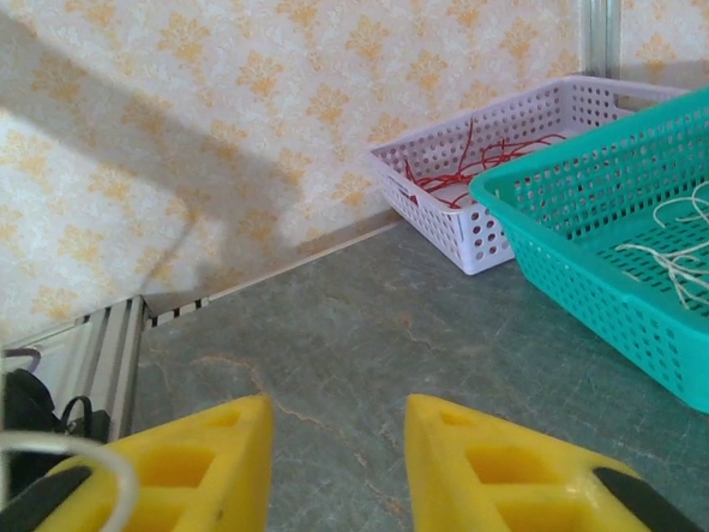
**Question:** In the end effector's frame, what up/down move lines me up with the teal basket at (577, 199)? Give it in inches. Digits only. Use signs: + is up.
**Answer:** -3.5

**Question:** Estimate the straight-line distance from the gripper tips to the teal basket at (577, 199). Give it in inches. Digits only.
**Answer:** 17.0

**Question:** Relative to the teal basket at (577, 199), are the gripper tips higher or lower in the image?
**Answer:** lower

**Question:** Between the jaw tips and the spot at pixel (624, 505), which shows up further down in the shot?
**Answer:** the spot at pixel (624, 505)

